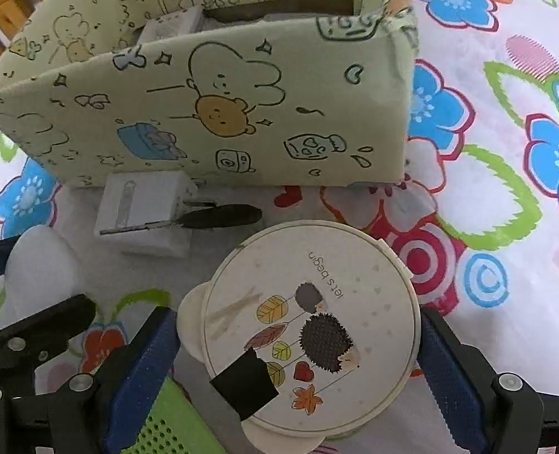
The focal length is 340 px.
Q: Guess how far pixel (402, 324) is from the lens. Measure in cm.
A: Somewhere near 10.2 cm.
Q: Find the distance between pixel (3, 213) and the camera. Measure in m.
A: Its depth is about 0.205 m.
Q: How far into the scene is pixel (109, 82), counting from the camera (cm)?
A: Depth: 9.9 cm.
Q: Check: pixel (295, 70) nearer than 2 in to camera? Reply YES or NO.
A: NO
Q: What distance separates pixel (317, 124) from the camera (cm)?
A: 11.6 cm or so.
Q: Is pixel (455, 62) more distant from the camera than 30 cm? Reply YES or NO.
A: NO
